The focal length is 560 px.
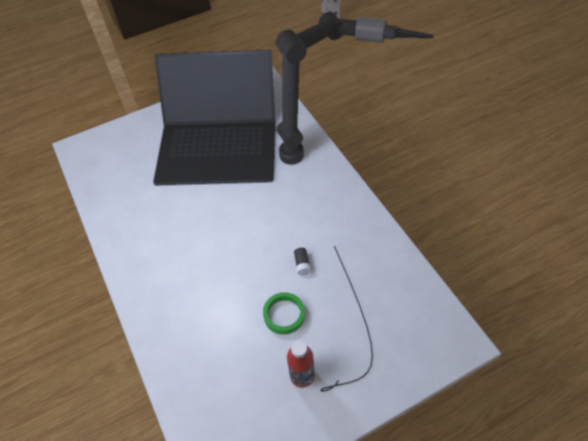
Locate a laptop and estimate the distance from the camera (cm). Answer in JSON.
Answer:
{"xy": [216, 117], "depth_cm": 165.0}

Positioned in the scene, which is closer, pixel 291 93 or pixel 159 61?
pixel 291 93

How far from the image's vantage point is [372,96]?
263.2cm

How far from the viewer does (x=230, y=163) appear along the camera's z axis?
1566 mm

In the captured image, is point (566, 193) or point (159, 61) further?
point (566, 193)

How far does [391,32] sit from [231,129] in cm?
52.7

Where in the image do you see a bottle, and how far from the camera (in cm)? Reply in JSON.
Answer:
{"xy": [300, 364], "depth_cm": 110.5}

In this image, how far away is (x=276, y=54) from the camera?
9.329 feet

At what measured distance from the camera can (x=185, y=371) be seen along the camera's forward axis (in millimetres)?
1238

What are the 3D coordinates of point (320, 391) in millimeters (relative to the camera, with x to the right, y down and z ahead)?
(57, 367, 1196)

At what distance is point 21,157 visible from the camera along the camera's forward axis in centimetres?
252.5

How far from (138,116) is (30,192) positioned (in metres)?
0.98

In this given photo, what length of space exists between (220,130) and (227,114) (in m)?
0.05

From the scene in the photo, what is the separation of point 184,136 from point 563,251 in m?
1.46

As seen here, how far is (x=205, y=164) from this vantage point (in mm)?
1569

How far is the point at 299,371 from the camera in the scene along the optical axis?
111.9 centimetres

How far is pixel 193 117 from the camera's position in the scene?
1.65 meters

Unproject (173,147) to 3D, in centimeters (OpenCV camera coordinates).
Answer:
(-34.7, -21.0, 161.1)

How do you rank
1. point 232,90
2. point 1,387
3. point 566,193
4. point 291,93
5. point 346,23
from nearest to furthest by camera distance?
point 291,93
point 346,23
point 232,90
point 1,387
point 566,193

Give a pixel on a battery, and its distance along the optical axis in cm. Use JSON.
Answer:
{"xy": [302, 261], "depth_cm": 134.6}
